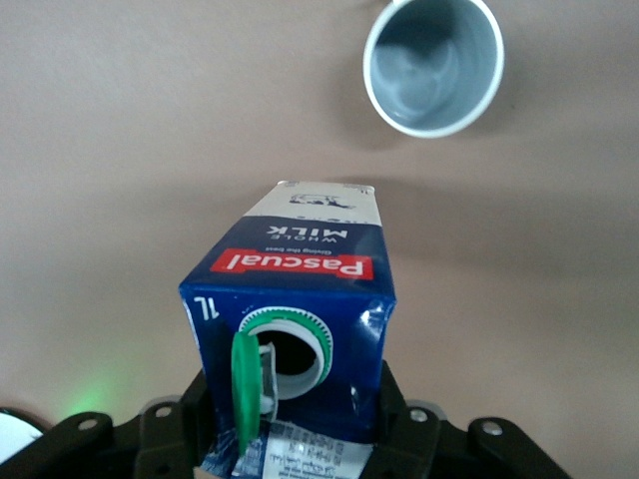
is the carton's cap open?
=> yes, the cap is flipped open.
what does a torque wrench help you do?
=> it helps you tighten a bolt or nut to a specific torque.
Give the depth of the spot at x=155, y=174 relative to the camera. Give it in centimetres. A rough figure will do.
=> Approximately 37 cm.
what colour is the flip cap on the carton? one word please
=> green
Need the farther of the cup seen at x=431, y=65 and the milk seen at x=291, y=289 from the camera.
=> Farther: the cup
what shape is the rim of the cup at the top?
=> round, like a circle
